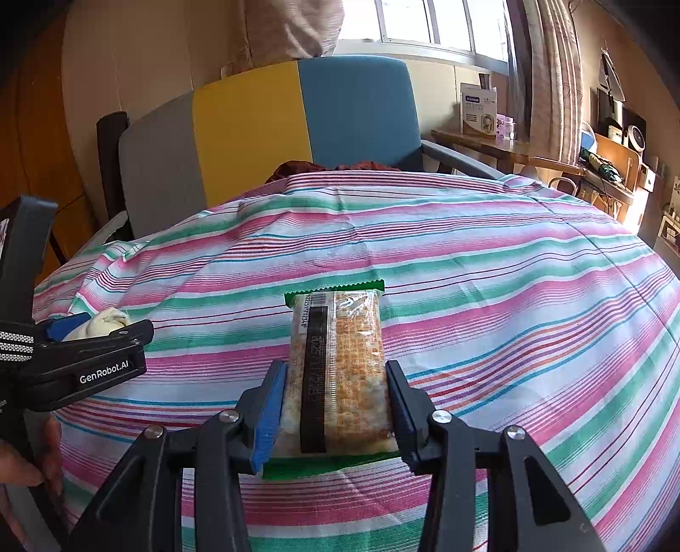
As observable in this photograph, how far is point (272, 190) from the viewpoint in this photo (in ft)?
1.169

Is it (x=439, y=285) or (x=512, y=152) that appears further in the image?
(x=512, y=152)

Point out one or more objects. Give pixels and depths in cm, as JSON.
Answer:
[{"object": "cracker packet", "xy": [340, 365], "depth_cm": 11.2}, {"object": "striped tablecloth", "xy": [489, 272], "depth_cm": 19.8}]

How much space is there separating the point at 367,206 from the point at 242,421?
29.0 centimetres

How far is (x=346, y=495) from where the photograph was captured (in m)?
0.092

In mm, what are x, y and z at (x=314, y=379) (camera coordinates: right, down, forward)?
(-8, 36, 108)

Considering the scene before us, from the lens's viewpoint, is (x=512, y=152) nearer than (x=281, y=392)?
No

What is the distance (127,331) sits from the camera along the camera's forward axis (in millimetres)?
135

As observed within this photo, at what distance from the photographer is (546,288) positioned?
0.173 m

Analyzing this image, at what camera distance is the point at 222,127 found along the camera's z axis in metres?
0.659

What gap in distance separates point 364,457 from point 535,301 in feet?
0.583

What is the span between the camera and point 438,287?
0.630 feet

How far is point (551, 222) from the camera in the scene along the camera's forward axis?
262 mm

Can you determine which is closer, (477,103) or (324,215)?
(324,215)

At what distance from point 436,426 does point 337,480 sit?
5.9cm

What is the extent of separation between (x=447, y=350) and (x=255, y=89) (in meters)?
0.904

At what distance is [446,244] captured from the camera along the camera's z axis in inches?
9.27

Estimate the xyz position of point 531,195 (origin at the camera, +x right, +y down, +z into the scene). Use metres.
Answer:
(0.359, -0.183, 0.344)
